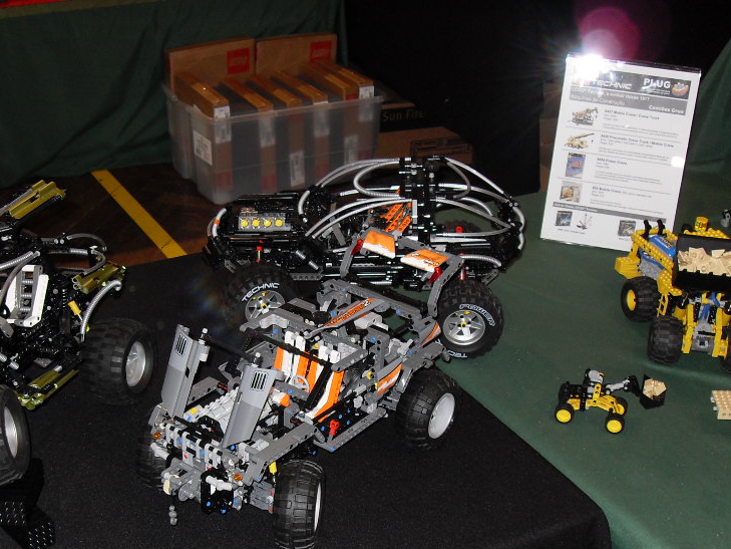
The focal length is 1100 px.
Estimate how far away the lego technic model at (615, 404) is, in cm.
135.4
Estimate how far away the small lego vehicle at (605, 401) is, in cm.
135.4
